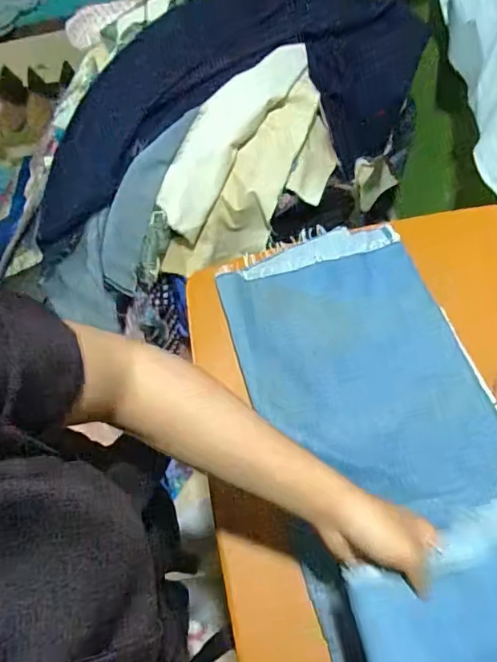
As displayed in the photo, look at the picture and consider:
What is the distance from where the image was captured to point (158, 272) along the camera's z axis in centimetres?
93.3

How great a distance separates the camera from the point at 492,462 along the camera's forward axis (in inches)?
22.13

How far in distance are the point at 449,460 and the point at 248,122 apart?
1.911 ft

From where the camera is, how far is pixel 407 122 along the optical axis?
3.485 ft

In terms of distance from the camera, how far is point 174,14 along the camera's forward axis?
0.841 meters

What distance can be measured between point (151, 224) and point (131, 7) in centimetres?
37.6

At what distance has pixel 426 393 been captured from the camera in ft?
1.979

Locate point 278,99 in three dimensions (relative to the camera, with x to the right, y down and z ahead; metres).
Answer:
(0.049, -0.377, 0.815)

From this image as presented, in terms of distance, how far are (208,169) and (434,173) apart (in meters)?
0.657

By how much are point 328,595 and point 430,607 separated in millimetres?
142

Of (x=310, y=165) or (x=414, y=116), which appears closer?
(x=310, y=165)

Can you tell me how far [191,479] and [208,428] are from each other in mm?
984

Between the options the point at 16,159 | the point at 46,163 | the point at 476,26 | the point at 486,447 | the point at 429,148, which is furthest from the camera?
the point at 16,159

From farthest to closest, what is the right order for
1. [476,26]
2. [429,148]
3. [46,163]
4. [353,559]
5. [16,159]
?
[16,159]
[429,148]
[46,163]
[476,26]
[353,559]

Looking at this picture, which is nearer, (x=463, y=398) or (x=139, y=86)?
(x=463, y=398)

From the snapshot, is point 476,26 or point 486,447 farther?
point 476,26

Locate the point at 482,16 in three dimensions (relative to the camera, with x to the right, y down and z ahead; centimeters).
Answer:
(38.5, -51.6, 82.1)

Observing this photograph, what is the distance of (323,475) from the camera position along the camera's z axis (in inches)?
15.23

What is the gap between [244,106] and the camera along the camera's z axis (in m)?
0.793

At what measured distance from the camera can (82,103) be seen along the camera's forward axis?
94.7 centimetres

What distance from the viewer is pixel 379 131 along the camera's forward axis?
98.6cm

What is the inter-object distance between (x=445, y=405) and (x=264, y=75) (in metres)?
0.572

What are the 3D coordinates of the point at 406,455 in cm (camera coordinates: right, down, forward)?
(18.3, 14.5, 58.0)
